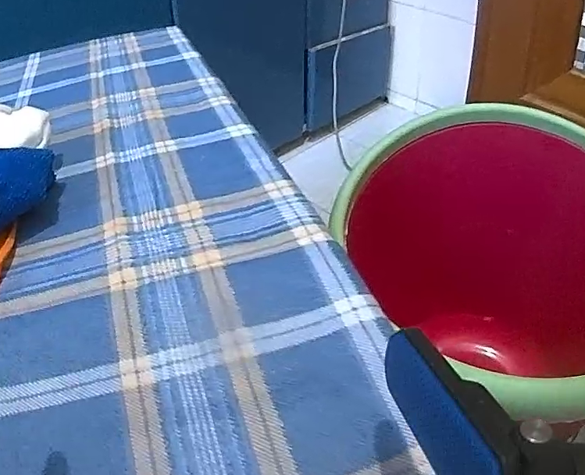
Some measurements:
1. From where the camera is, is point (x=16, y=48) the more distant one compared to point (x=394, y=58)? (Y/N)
N.
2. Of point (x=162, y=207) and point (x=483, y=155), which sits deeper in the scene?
Point (x=483, y=155).
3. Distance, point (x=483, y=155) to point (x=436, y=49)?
About 111.3 cm.
